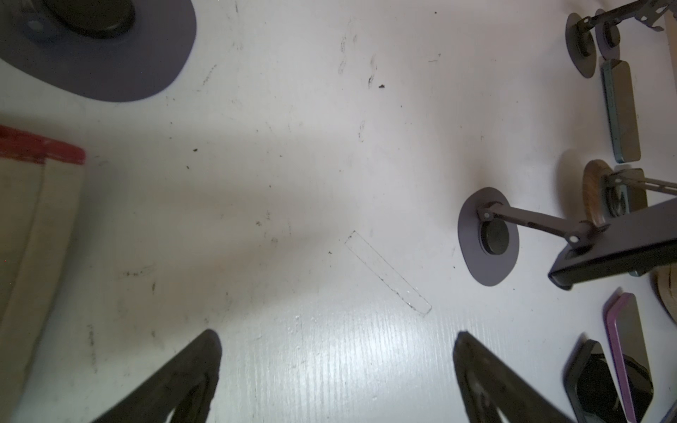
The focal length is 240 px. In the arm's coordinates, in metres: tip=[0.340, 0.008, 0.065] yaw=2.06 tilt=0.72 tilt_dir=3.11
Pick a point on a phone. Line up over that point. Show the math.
Phone: pixel (589, 382)
Going straight down, the gripper lands at: (297, 312)
Error right in the picture ≈ 0.333 m
Error up in the picture ≈ -0.105 m
Picture right, in the arm's axes = (cos(yaw), sin(yaw)) = (cos(2.06), sin(2.06)) = (-0.470, 0.883)
Picture up, in the arm's axes = (-sin(yaw), cos(yaw)) = (-0.883, -0.470)
Move = error right × picture right + error up × picture up = 0.333 × (-0.470, 0.883) + (-0.105) × (-0.883, -0.470) = (-0.064, 0.343) m
New position = tip + move = (0.340, 0.008) + (-0.064, 0.343) = (0.276, 0.351) m
Length of the move = √((-0.064)² + 0.343²) = 0.349 m
Lined up to begin with (within 0.02 m)? 0.349 ≥ 0.02, so no
